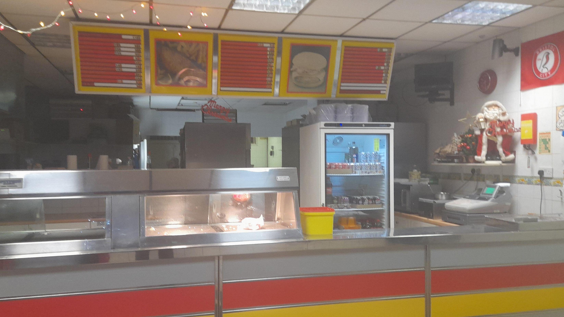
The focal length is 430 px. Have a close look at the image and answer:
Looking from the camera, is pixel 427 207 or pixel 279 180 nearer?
pixel 279 180

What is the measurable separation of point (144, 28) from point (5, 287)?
264cm

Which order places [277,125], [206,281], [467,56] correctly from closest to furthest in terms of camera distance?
[206,281] → [467,56] → [277,125]

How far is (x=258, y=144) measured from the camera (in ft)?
31.3

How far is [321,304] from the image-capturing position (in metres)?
2.82

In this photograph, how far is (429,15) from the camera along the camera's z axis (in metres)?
4.01

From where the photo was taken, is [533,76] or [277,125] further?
[277,125]

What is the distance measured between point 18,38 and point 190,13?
6.63ft

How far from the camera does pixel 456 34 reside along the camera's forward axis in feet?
15.4

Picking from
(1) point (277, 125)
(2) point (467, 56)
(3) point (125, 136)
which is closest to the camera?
(2) point (467, 56)

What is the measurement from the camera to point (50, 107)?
648 cm

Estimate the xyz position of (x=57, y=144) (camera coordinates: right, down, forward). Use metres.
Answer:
(-3.56, -0.22, 6.79)

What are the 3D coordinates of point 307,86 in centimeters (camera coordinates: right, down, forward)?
(28, -79, 474)

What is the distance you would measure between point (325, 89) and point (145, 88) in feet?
6.27

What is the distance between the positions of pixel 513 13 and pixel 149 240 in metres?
3.79

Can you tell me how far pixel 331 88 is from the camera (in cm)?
482

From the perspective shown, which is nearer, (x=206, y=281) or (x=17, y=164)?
(x=206, y=281)

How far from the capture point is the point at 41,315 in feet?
7.91

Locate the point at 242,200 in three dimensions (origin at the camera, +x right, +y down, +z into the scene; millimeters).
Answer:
(-280, 294, 3039)

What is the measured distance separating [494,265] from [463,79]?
2899 millimetres

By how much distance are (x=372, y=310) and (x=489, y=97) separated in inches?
125

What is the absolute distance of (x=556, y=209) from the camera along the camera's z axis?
4.09 m

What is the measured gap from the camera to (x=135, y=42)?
4.11m
